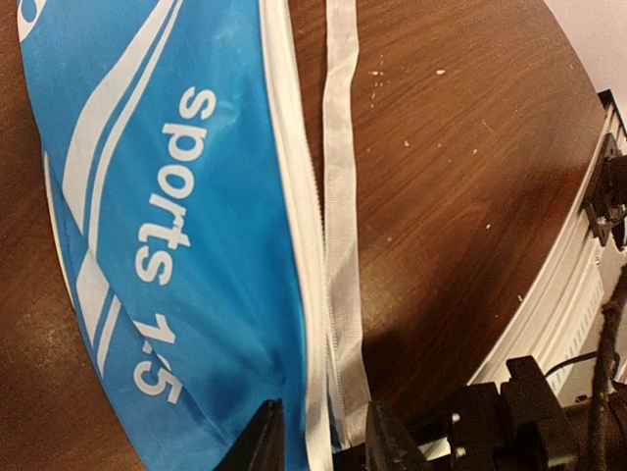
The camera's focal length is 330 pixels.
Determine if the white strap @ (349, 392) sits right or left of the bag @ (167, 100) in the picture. Right
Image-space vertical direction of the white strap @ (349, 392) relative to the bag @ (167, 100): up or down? Down
